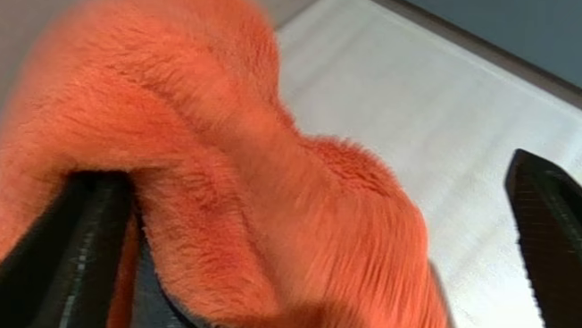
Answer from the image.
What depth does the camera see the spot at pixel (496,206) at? 19.2cm
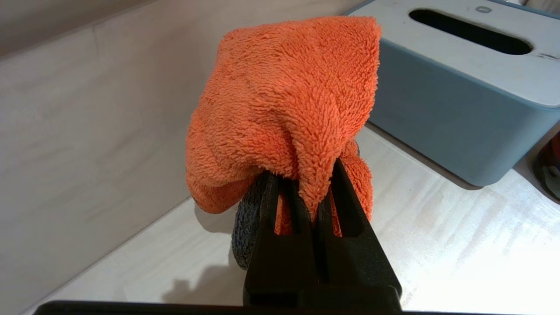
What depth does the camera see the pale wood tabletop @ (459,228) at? 20.6cm
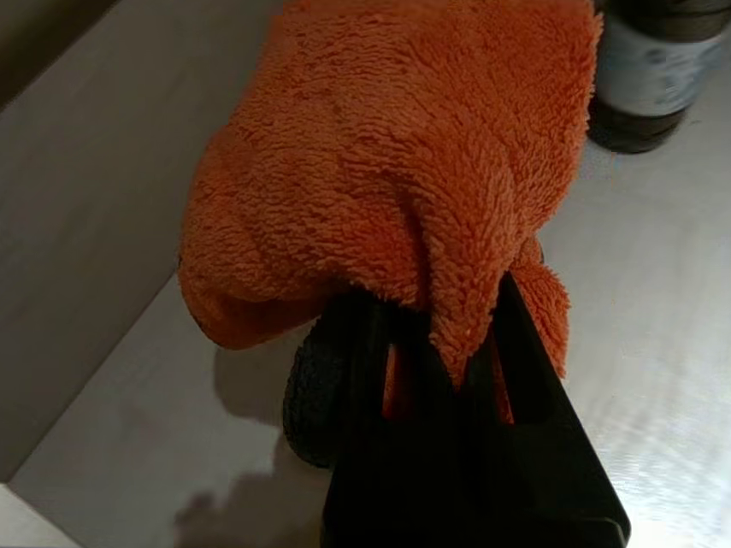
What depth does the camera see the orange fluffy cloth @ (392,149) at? 9.9cm
